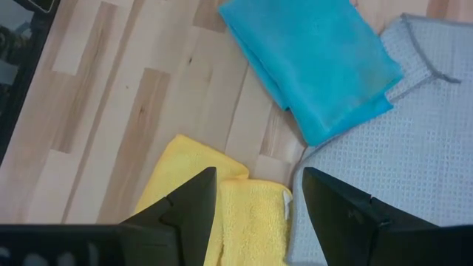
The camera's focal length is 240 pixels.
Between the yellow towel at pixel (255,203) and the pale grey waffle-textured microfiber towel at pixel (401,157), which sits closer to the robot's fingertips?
the yellow towel
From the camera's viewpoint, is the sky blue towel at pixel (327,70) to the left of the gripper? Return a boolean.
false
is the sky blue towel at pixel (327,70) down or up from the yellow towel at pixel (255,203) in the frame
up
